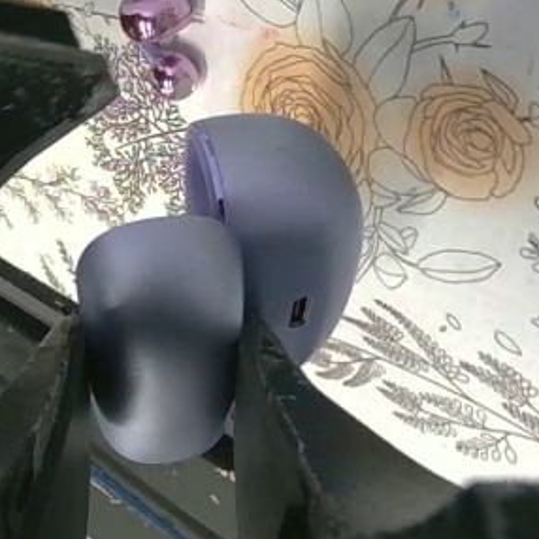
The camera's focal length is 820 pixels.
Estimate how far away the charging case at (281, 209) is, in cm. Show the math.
Physical span ≈ 4.0 cm
Edges: (223, 116), (344, 310)
Apparent span = √((344 − 223)² + (310 − 116)²) = 229 px
Depth = focal length × physical span ÷ apparent span = 820 × 4.0 ÷ 229 = 14.3 cm
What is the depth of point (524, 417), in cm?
18.9
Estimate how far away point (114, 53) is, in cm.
23.8
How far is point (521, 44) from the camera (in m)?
0.15
